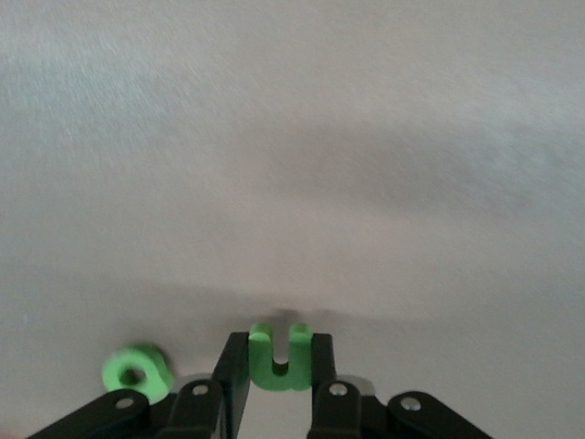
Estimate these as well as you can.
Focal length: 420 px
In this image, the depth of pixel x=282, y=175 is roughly 0.165 metres.
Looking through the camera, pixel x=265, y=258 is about 0.172 metres away.
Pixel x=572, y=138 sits 0.159 metres from the camera.
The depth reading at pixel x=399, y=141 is 0.161 metres.
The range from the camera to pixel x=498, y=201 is 0.165 metres.
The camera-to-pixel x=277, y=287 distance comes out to 0.175 metres.
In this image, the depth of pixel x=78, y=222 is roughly 0.171 metres.
